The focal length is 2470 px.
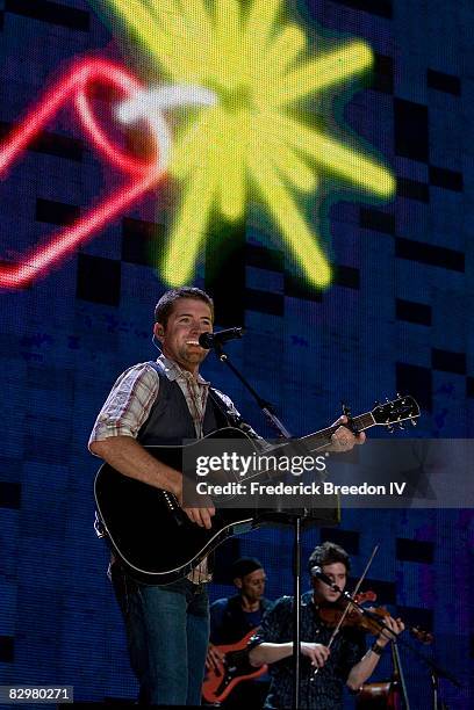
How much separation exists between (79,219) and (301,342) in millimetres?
1857

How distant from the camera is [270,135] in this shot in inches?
572

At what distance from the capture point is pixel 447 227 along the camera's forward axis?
15758mm

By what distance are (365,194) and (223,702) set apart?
4162 mm

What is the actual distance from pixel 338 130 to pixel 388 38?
112cm

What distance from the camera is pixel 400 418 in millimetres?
7645

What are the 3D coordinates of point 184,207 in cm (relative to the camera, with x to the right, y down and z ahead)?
(-30, -83, 1384)

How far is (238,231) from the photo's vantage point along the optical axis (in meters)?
14.1

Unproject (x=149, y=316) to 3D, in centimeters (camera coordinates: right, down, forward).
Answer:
(-47, -21, 1332)

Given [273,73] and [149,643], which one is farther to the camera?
[273,73]

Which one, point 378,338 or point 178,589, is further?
point 378,338

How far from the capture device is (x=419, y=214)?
15578mm

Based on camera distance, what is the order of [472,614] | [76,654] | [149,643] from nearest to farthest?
[149,643]
[76,654]
[472,614]

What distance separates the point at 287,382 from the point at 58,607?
101 inches

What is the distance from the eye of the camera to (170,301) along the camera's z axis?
737 cm

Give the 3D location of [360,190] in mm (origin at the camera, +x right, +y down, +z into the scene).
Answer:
(760, -1010, 15148)

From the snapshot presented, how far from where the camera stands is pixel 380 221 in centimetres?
1527

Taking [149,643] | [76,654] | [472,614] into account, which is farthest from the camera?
[472,614]

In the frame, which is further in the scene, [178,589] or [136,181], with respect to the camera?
[136,181]

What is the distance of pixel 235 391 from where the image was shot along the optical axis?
13.7 metres

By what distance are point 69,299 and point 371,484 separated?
87.0 inches

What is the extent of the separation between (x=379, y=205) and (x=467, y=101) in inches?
59.9

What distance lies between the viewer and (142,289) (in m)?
13.3
